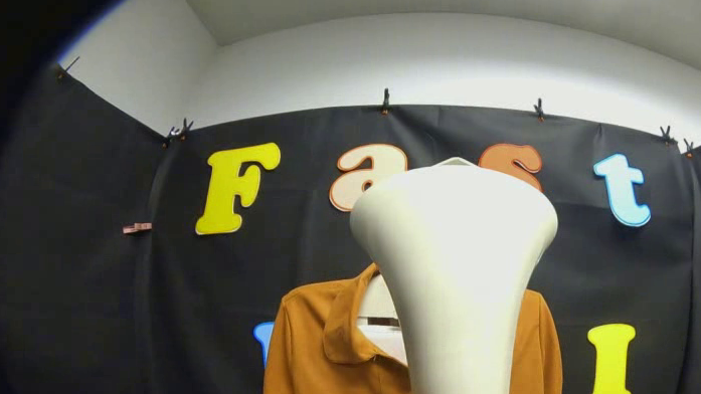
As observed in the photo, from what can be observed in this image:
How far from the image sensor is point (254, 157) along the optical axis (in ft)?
3.369

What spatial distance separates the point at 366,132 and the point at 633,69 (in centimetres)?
133.0

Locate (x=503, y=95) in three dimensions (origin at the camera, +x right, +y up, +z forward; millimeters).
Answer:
(489, 437, 1033)

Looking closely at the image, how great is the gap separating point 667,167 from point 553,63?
67.3 cm

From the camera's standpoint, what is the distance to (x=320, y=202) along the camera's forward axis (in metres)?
0.916

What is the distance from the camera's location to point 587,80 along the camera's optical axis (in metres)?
1.038

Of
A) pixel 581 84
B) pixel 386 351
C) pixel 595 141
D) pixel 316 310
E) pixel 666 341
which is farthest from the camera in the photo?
pixel 581 84

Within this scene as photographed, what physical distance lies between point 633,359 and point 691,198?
70.4 cm

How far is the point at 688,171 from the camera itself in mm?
739

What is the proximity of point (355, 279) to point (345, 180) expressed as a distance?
0.538 m

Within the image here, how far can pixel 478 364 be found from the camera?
82 mm

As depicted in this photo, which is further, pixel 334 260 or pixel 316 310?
pixel 334 260

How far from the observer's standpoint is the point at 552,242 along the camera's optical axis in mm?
741

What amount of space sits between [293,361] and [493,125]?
92.2cm

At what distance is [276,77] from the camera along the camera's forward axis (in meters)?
1.254

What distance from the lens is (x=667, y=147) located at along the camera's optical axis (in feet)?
2.665

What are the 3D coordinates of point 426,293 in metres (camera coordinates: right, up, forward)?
(0.023, -0.034, 0.096)

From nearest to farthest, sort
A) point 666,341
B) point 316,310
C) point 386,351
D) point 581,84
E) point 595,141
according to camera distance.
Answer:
point 386,351, point 316,310, point 666,341, point 595,141, point 581,84

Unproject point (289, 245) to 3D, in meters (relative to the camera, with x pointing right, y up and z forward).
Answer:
(-0.167, -0.139, 0.871)

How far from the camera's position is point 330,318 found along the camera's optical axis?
0.406 metres

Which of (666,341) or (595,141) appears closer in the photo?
(666,341)

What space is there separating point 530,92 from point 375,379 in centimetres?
115.1

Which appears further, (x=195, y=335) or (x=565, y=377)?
(x=195, y=335)
